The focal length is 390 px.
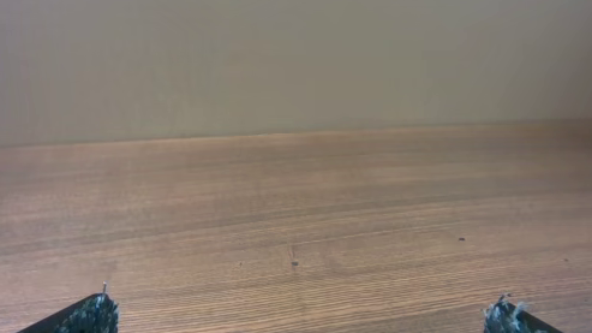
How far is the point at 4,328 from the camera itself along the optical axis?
293 mm

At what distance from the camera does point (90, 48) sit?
0.54 m

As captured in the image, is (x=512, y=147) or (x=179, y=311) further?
(x=512, y=147)

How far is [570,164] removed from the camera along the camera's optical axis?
21.67 inches

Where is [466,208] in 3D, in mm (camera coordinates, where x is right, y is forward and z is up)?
(198, 445, -49)

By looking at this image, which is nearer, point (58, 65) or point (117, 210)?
point (117, 210)

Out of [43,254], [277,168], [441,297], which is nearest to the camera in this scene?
[441,297]

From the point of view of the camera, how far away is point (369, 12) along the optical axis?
57.7cm

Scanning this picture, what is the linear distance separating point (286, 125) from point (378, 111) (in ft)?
0.52

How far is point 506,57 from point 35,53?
710mm

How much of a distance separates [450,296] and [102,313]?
30.6 cm

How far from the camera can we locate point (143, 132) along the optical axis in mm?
602

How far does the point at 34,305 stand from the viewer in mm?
312

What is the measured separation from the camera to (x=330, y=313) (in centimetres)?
30.9

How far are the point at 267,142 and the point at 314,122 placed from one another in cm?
9.3

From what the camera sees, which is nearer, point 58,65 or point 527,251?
point 527,251

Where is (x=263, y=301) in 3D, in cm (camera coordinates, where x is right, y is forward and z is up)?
(-2.7, 32.0, -11.2)

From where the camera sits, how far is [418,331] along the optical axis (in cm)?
29.4

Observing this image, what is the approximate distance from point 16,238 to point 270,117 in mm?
368

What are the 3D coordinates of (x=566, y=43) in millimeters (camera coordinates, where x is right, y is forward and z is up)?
(462, 654, 209)

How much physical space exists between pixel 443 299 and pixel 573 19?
0.58 m

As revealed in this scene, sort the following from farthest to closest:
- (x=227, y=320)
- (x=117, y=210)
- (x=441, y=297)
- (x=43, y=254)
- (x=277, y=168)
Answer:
1. (x=277, y=168)
2. (x=117, y=210)
3. (x=43, y=254)
4. (x=441, y=297)
5. (x=227, y=320)

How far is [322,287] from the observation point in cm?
33.3
